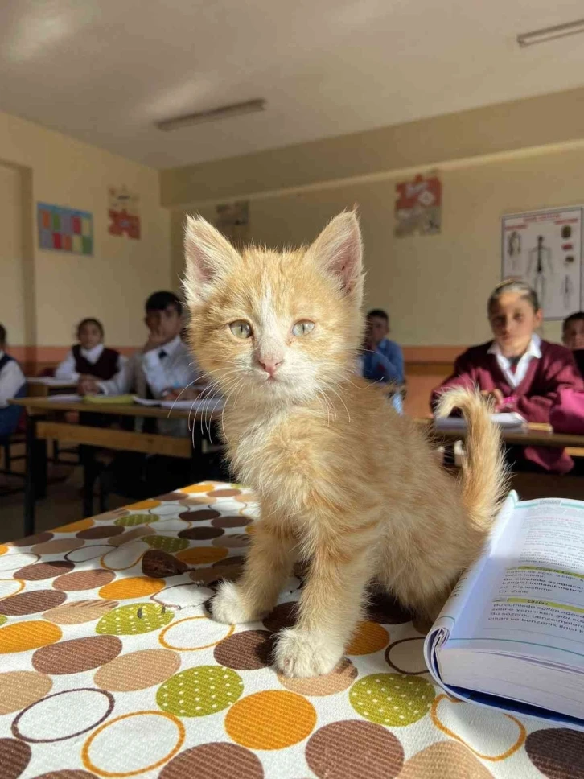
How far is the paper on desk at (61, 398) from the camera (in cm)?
228.7
